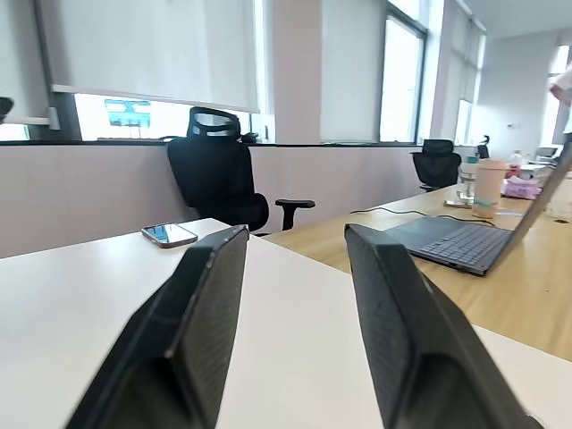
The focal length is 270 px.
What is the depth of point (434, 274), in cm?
47.1
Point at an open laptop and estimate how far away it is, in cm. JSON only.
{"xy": [447, 239], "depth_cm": 62.7}
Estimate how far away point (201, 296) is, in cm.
6.2
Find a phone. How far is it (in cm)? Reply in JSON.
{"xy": [168, 234], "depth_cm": 65.4}
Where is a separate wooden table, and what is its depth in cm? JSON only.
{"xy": [536, 296], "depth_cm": 40.4}
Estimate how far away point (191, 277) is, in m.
0.07
